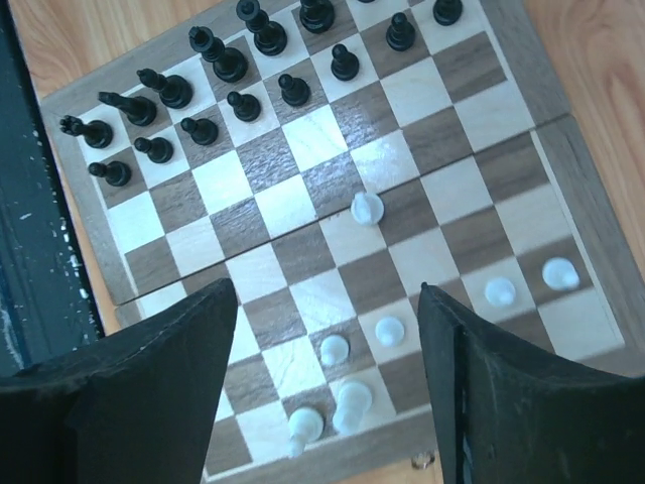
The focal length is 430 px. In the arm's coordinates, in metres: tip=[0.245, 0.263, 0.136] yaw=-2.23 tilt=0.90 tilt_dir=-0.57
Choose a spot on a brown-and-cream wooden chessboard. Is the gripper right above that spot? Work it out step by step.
Brown-and-cream wooden chessboard: at (445, 133)
Going straight down, the gripper lands at: (355, 273)
Gap right in the picture ≈ 0.051 m
Gap up in the picture ≈ 0.076 m
Picture right, in the arm's axes = (cos(yaw), sin(yaw)) = (cos(-2.23), sin(-2.23)) = (-0.612, -0.790)
Picture up, in the arm's axes = (-sin(yaw), cos(yaw)) = (0.790, -0.612)
Move = gap right · picture right + gap up · picture up = 0.051 · (-0.612, -0.790) + 0.076 · (0.790, -0.612) = (0.029, -0.087) m
Target = tip + move = (0.245, 0.263) + (0.029, -0.087) = (0.274, 0.176) m
Distance to move = √(0.029² + (-0.087)²) = 0.092 m
Lined up (within 0.02 m)? 0.092 ≥ 0.02, so no
